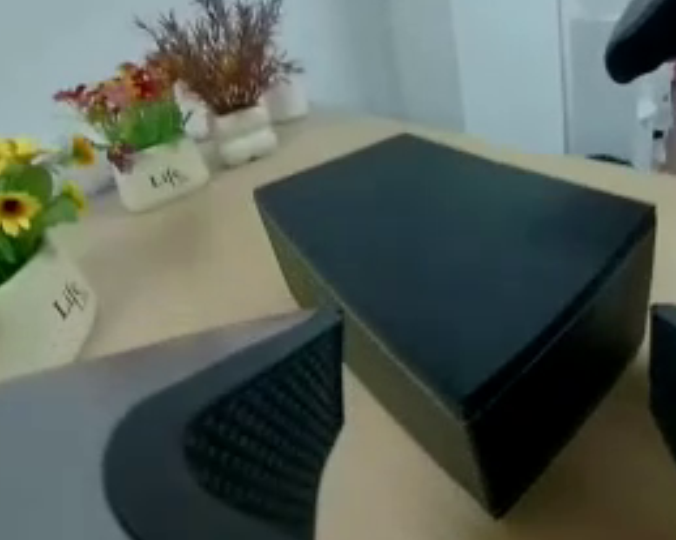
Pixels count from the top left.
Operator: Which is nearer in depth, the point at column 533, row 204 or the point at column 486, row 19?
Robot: point at column 533, row 204
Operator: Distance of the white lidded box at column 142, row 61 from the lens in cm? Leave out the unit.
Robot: no white lidded box in view
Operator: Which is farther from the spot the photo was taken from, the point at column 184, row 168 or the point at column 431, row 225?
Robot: point at column 184, row 168
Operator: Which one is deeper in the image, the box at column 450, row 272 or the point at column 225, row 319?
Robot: point at column 225, row 319
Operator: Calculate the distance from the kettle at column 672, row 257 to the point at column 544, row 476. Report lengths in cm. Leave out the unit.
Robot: not in frame
